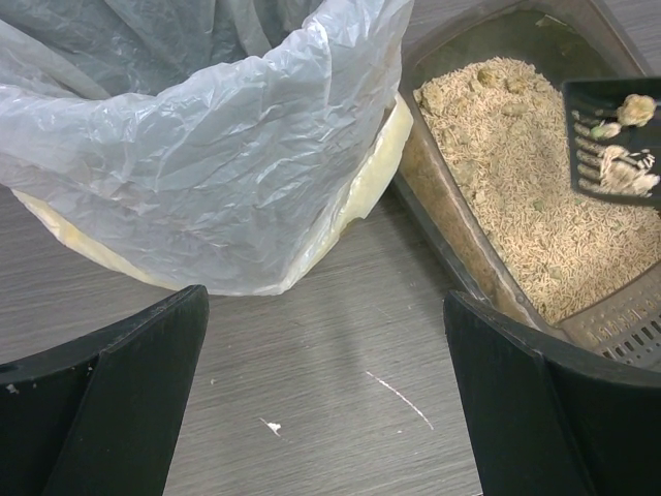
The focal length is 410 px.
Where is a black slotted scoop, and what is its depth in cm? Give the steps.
Position in the image: (611, 114)
Edges: (611, 79), (611, 202)
Size in the image = 202 - 79 = 123 px
Real size ~ 9.2 cm
Depth = focal length * real size / size in the image = 410 * 9.2 / 123 = 30.7 cm
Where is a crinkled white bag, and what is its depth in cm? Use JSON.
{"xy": [208, 164], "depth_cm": 14.7}
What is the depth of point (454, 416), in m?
0.368
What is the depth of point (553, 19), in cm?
40.9
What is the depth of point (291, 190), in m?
0.192
